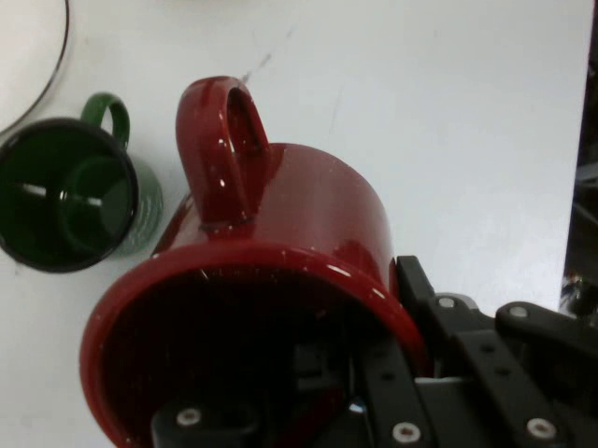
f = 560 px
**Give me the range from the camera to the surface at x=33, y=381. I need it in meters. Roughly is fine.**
The camera is separated from the surface at x=33, y=381 by 0.40 meters.

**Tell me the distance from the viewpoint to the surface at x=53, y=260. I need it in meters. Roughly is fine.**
In this image, the depth of the surface at x=53, y=260 is roughly 0.33 meters.

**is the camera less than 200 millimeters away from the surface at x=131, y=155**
nope

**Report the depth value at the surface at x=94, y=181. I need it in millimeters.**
The surface at x=94, y=181 appears at a camera distance of 401 millimeters.

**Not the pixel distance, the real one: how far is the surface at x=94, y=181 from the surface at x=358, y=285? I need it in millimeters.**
The distance separating the surface at x=94, y=181 and the surface at x=358, y=285 is roughly 316 millimeters.

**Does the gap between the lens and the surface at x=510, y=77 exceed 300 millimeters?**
yep

